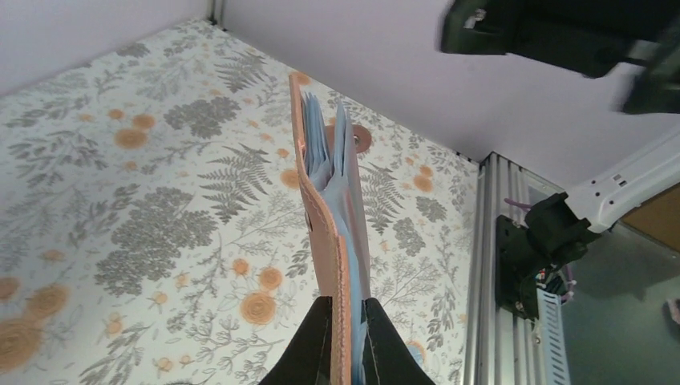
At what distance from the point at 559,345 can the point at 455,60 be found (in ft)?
1.791

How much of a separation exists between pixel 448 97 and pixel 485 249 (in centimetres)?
34.8

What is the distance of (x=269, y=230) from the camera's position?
1.552 ft

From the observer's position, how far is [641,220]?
0.786 meters

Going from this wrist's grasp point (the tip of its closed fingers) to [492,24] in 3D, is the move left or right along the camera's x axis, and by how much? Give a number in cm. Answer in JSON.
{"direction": "right", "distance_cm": 7.3}

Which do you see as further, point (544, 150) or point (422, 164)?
point (544, 150)

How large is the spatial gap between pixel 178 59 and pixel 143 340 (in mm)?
503

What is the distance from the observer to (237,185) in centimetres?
50.2

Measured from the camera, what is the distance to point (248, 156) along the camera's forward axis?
0.546 m

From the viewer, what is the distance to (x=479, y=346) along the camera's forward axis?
470 millimetres

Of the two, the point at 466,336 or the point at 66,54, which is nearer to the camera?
the point at 466,336

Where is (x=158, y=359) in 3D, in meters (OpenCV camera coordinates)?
(-0.178, 0.164, 0.335)

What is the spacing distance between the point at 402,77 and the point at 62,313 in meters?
0.701

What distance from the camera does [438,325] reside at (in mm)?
470

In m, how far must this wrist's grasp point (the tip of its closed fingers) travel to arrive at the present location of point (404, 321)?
0.394

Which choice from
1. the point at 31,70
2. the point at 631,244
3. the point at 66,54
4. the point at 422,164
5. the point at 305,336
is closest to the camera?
the point at 305,336

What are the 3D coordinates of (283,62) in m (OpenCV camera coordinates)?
(-0.127, -0.280, 0.756)

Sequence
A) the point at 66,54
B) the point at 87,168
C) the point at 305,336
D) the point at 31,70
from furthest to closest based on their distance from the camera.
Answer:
1. the point at 66,54
2. the point at 31,70
3. the point at 87,168
4. the point at 305,336

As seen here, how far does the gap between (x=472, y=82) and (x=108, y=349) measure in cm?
74.4

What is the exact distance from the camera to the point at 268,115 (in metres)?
0.625

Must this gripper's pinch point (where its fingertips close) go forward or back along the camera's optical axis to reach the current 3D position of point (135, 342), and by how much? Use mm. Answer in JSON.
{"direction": "forward", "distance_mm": 242}

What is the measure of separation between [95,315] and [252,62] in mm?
543

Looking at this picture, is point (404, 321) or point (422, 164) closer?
point (404, 321)

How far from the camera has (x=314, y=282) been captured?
44.6cm

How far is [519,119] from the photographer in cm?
74.9

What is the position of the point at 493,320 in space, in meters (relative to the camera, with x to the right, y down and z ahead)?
(0.223, 0.189, 0.506)

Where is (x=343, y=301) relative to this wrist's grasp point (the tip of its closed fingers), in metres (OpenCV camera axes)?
(-0.001, -0.011, -0.022)
